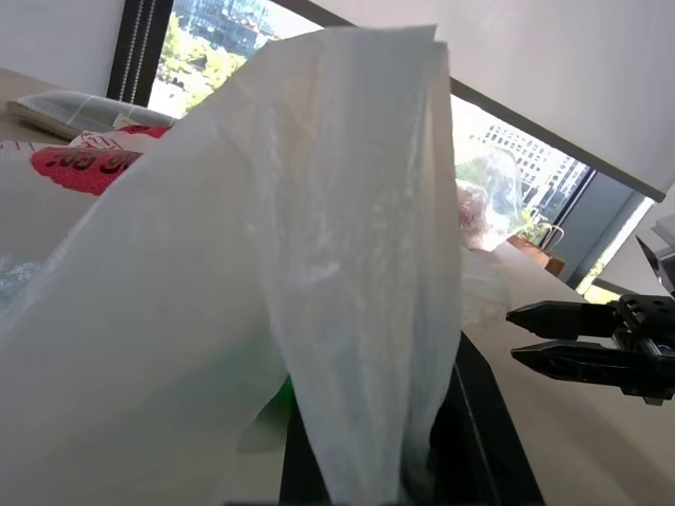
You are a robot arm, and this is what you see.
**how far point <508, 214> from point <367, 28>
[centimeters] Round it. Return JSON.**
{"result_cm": 65}

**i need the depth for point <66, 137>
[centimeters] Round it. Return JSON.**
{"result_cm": 37}

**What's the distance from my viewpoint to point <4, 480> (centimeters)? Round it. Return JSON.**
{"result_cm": 10}

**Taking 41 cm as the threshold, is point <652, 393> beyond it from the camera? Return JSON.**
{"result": false}

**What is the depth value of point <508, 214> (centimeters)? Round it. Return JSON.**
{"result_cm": 66}

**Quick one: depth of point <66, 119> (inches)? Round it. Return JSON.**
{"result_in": 14}

